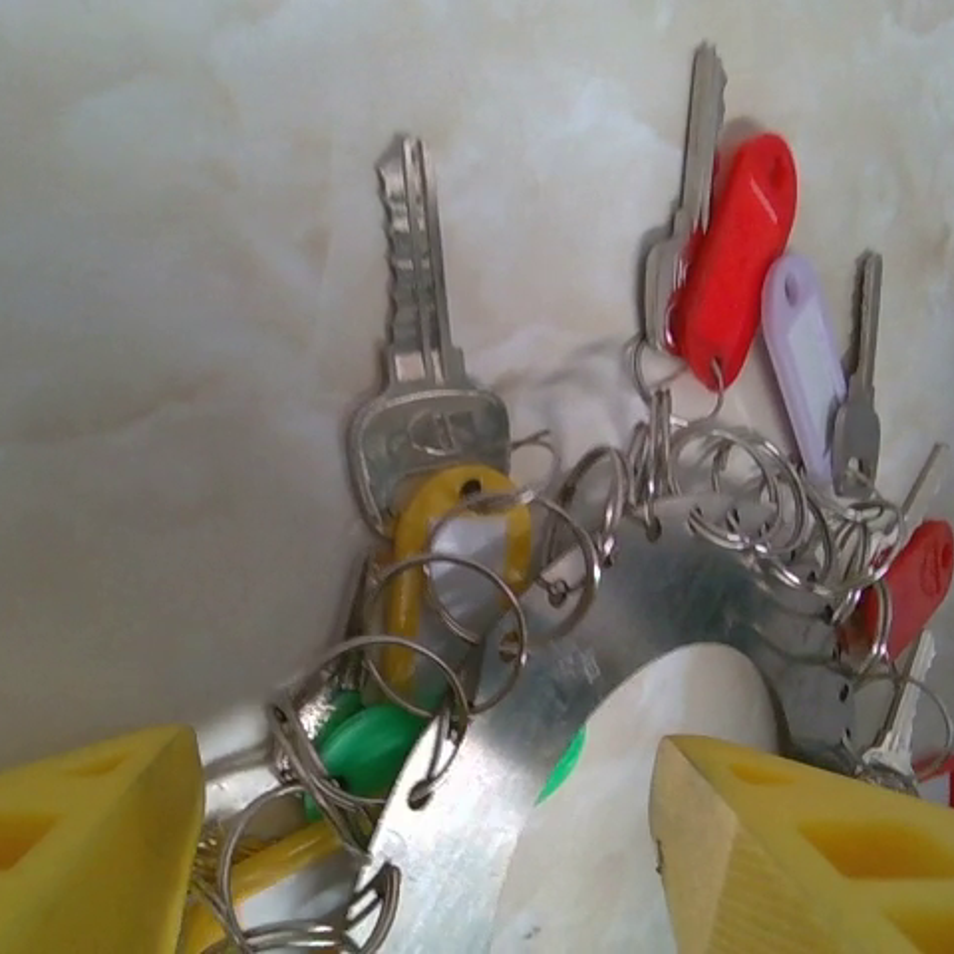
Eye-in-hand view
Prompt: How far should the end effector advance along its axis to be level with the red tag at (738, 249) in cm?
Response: Close to 7.1 centimeters.

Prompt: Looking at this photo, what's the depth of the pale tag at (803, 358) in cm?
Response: The pale tag at (803, 358) sits about 15.2 centimeters away.

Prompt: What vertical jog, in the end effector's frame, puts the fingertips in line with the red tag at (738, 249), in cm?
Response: The TCP, moving up or down in the tool frame to center on the red tag at (738, 249), needs to go 4.9 centimeters up.

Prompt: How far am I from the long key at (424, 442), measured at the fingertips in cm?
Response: It measures 4.4 centimeters.

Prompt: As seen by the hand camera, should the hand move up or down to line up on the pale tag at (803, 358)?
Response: Move up in the image.

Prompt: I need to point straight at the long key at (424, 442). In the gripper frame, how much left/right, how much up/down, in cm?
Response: In the gripper's frame, pointing the fingers straight at the long key at (424, 442) calls for a shift of 0.1 centimeters to the left and 2.8 centimeters up.

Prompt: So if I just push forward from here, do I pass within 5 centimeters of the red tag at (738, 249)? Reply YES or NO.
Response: NO

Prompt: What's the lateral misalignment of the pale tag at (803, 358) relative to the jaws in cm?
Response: My estimate is 7.3 centimeters to the right.

